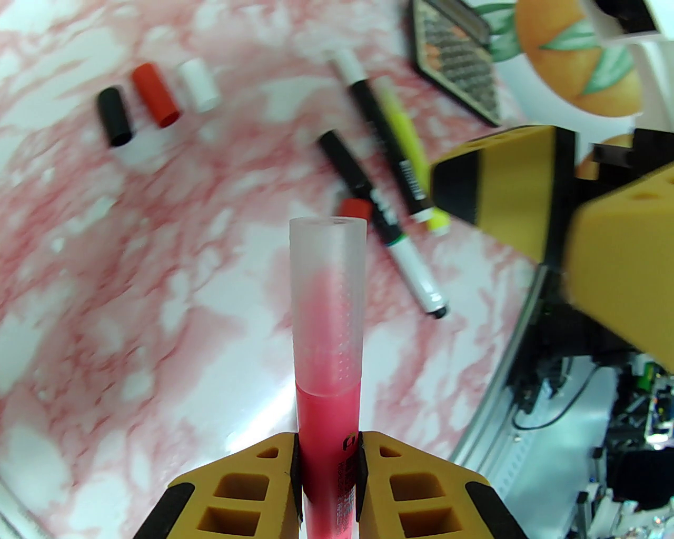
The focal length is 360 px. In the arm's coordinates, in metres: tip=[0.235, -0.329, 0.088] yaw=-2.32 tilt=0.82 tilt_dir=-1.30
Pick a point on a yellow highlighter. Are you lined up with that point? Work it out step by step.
Yellow highlighter: at (408, 153)
Where the gripper would land if lowered straight down: (308, 435)
Offset right in the picture: about 0.125 m
Offset up in the picture: about 0.161 m
Picture right, in the arm's axes = (cos(yaw), sin(yaw)) = (cos(-2.32), sin(-2.32)) = (-0.681, -0.732)
Picture up, in the arm's axes = (-sin(yaw), cos(yaw)) = (0.732, -0.681)
Move = offset right * picture right + offset up * picture up = 0.125 * (-0.681, -0.732) + 0.161 * (0.732, -0.681) = (0.033, -0.201) m
Target = tip + move = (0.235, -0.329) + (0.033, -0.201) = (0.268, -0.530) m
Distance to move = sqrt(0.033^2 + (-0.201)^2) = 0.204 m
Lined up (within 0.02 m)? 0.204 >= 0.02, so no
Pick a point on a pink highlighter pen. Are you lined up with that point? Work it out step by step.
Pink highlighter pen: at (327, 410)
Where the gripper would land if lowered straight down: (308, 435)
Offset right in the picture: about -0.007 m, ignoring height (the point only appears right of the landing spot because of the viewpoint)
Offset up in the picture: about 0.012 m
Picture right, in the arm's axes = (cos(yaw), sin(yaw)) = (cos(-2.32), sin(-2.32)) = (-0.681, -0.732)
Picture up, in the arm's axes = (-sin(yaw), cos(yaw)) = (0.732, -0.681)
Move = offset right * picture right + offset up * picture up = -0.007 * (-0.681, -0.732) + 0.012 * (0.732, -0.681) = (0.014, -0.003) m
Target = tip + move = (0.235, -0.329) + (0.014, -0.003) = (0.249, -0.332) m
Distance to move = sqrt(0.014^2 + (-0.003)^2) = 0.014 m
Lined up (within 0.02 m)? 0.014 < 0.02, so yes
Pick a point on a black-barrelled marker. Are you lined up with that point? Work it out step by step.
Black-barrelled marker: at (363, 185)
Where the gripper would land if lowered straight down: (308, 435)
Offset right in the picture: about 0.077 m
Offset up in the picture: about 0.120 m
Picture right, in the arm's axes = (cos(yaw), sin(yaw)) = (cos(-2.32), sin(-2.32)) = (-0.681, -0.732)
Picture up, in the arm's axes = (-sin(yaw), cos(yaw)) = (0.732, -0.681)
Move = offset right * picture right + offset up * picture up = 0.077 * (-0.681, -0.732) + 0.120 * (0.732, -0.681) = (0.035, -0.138) m
Target = tip + move = (0.235, -0.329) + (0.035, -0.138) = (0.270, -0.467) m
Distance to move = sqrt(0.035^2 + (-0.138)^2) = 0.142 m
Lined up (within 0.02 m)? 0.142 >= 0.02, so no
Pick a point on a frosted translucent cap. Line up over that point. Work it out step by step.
Frosted translucent cap: at (327, 285)
Where the gripper would land if lowered straight down: (308, 435)
Offset right in the picture: about -0.013 m, ignoring height (the point only appears right of the landing spot because of the viewpoint)
Offset up in the picture: about 0.037 m
Picture right, in the arm's axes = (cos(yaw), sin(yaw)) = (cos(-2.32), sin(-2.32)) = (-0.681, -0.732)
Picture up, in the arm's axes = (-sin(yaw), cos(yaw)) = (0.732, -0.681)
Move = offset right * picture right + offset up * picture up = -0.013 * (-0.681, -0.732) + 0.037 * (0.732, -0.681) = (0.036, -0.016) m
Target = tip + move = (0.235, -0.329) + (0.036, -0.016) = (0.271, -0.345) m
Distance to move = sqrt(0.036^2 + (-0.016)^2) = 0.039 m
Lined up before the move (within 0.02 m)? 0.039 >= 0.02, so no
